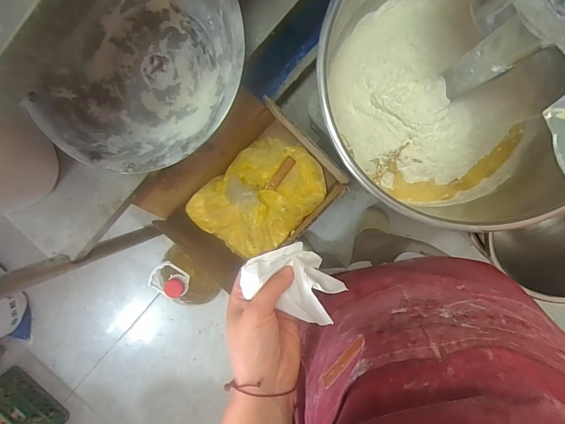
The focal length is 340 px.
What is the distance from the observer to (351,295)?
514 millimetres

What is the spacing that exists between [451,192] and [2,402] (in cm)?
141.2

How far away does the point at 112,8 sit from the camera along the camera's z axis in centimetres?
58.5

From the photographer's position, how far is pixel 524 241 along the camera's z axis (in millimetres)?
850

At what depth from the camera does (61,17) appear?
0.907 ft

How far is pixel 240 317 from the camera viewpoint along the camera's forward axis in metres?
0.291

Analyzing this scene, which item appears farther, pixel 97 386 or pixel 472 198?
pixel 97 386

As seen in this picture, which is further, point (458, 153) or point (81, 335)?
point (81, 335)

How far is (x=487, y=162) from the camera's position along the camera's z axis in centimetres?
70.9

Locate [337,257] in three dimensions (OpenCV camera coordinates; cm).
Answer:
(18.6, 15.5, 116.5)

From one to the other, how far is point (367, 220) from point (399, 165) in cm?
44.3

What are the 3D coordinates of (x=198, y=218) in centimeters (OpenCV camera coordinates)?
(-20.3, 1.6, 83.1)

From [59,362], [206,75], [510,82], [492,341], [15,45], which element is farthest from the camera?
[59,362]

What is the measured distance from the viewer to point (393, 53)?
67.7cm

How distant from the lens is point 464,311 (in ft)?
1.258

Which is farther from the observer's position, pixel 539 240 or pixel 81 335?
pixel 81 335

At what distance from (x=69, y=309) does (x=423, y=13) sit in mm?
1314

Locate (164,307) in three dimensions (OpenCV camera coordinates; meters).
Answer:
(-0.408, 0.331, 1.194)

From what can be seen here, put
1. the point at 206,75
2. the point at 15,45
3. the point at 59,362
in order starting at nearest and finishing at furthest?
the point at 15,45, the point at 206,75, the point at 59,362

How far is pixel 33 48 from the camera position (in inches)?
10.84

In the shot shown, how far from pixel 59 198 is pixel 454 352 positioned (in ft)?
2.264

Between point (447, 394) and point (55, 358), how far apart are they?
4.265ft

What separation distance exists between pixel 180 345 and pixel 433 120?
3.493 feet
